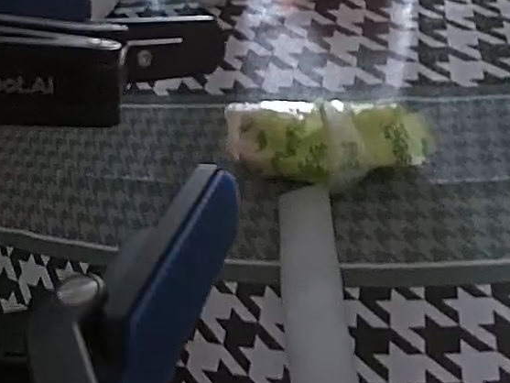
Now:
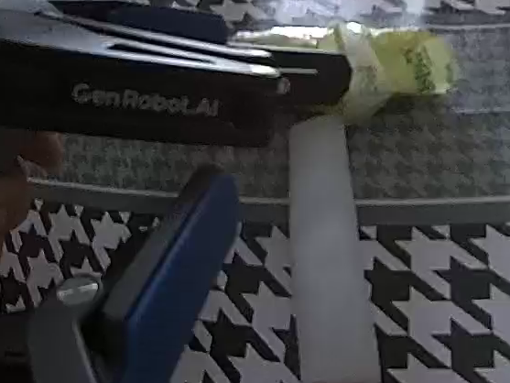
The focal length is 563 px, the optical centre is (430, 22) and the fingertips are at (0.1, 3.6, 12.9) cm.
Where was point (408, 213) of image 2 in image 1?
[388, 276]
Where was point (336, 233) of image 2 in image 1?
[323, 292]
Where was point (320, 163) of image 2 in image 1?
[307, 229]
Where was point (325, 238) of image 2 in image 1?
[313, 297]
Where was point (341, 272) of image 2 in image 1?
[328, 327]
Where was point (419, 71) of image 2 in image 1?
[397, 146]
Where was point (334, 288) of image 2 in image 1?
[322, 341]
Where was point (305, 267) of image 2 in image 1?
[296, 322]
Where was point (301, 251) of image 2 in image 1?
[292, 309]
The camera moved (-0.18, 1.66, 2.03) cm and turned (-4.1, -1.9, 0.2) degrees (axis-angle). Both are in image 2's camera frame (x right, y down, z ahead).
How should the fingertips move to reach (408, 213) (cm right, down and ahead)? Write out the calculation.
Match in image 1: (388, 276)
Lens distortion: too large to triangulate
Estimated depth ~ 18.3 cm
Right of the camera ~ -0.7 cm
Down from the camera ~ 6.5 cm
Offset = (right, down, depth) - fingertips = (-0.7, 6.5, 18.3) - (0.1, 3.6, 12.9) = (-0.8, 2.9, 5.4) cm
Is that point where the fingertips would close? no
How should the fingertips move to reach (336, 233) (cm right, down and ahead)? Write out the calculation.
Match in image 1: (323, 292)
Lens distortion: too large to triangulate
Estimated depth ~ 16.7 cm
Right of the camera ~ -3.0 cm
Down from the camera ~ 6.6 cm
Offset = (right, down, depth) - fingertips = (-3.0, 6.6, 16.7) - (0.1, 3.6, 12.9) = (-3.1, 3.0, 3.8) cm
Is that point where the fingertips would close? no
